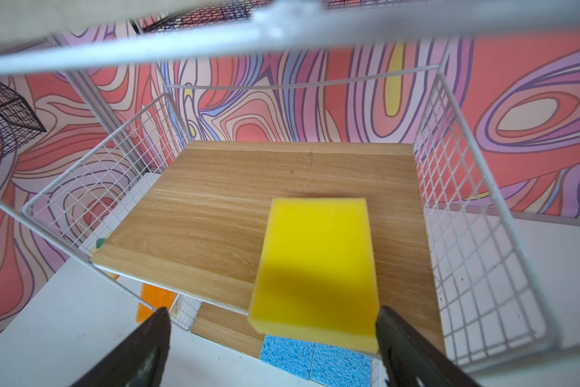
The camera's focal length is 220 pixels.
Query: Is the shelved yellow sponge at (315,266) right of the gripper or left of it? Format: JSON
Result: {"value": "right"}
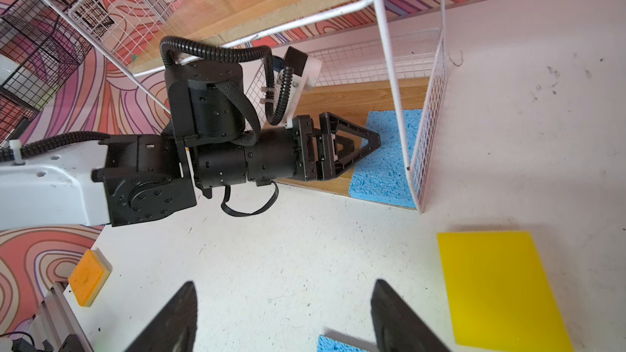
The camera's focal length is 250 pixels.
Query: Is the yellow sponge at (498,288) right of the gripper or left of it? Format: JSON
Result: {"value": "right"}
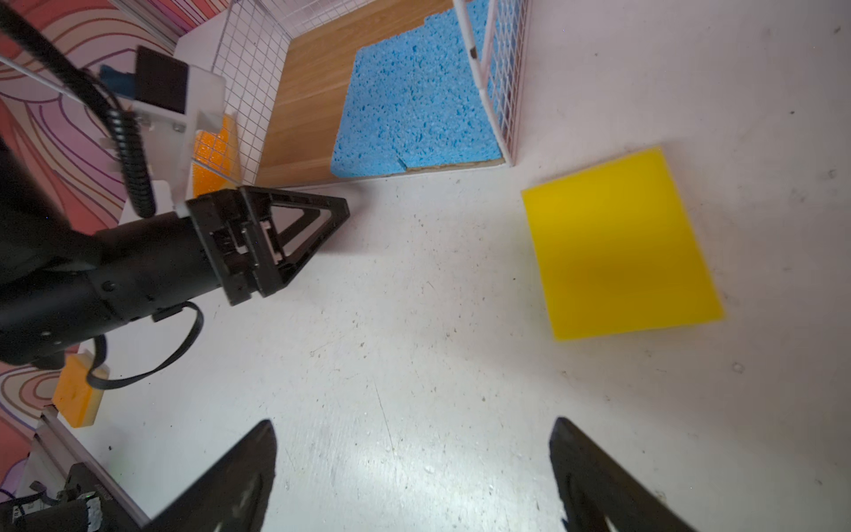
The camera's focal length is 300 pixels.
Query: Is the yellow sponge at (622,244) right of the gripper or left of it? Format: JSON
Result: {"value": "right"}
